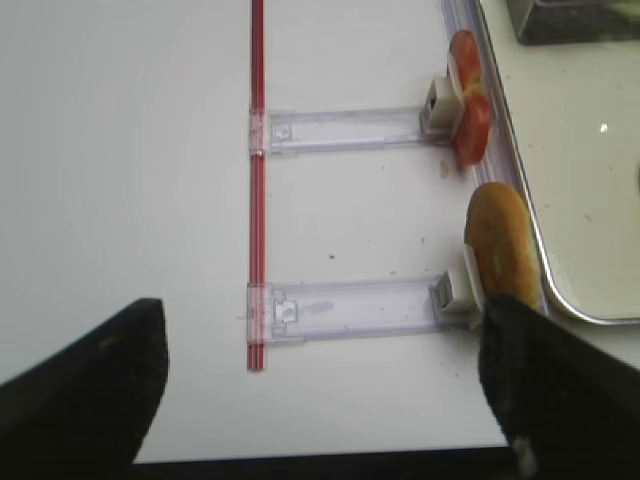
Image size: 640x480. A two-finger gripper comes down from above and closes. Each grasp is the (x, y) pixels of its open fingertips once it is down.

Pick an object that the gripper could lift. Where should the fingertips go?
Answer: [[409, 111], [499, 106]]

